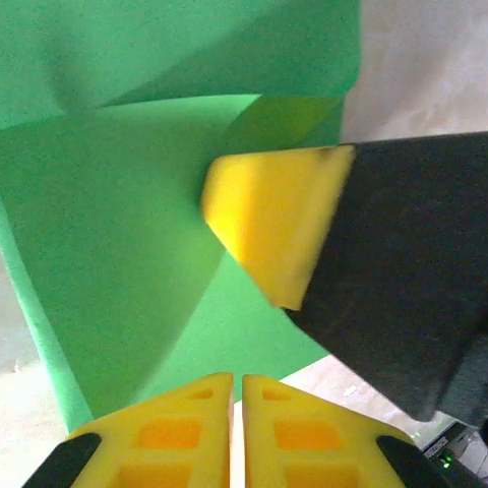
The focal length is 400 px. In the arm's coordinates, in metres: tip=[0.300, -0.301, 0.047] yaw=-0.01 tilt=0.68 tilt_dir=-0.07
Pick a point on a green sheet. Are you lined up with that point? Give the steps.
Green sheet: at (138, 307)
Going straight down, the gripper lands at: (172, 327)
Error right in the picture ~ -0.009 m
Error up in the picture ~ 0.011 m
Picture right, in the arm's axes = (cos(yaw), sin(yaw)) = (cos(-0.01), sin(-0.01)) = (1.000, -0.010)
Picture up, in the arm's axes = (-sin(yaw), cos(yaw)) = (0.010, 1.000)
Move = error right * picture right + error up * picture up = -0.009 * (1.000, -0.010) + 0.011 * (0.010, 1.000) = (-0.009, 0.011) m
Target = tip + move = (0.300, -0.301) + (-0.009, 0.011) = (0.291, -0.290) m
Length of the move = sqrt((-0.009)**2 + 0.011**2) = 0.014 m
Lined up (within 0.02 m)? 0.014 < 0.02, so yes
